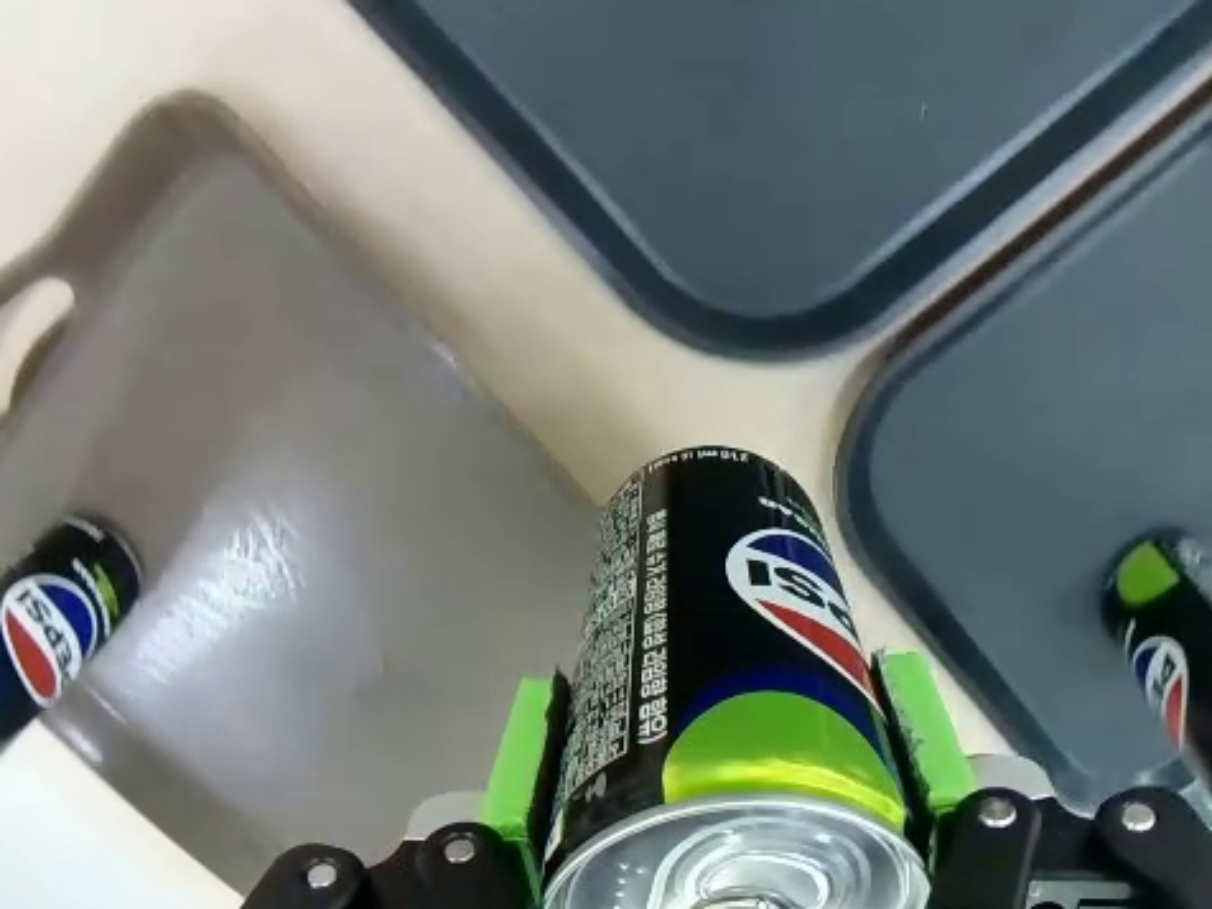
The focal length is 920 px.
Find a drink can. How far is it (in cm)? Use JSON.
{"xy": [734, 864], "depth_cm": 9.8}
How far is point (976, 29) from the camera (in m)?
0.25
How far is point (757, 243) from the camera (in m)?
0.28
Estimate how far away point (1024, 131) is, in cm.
26.3
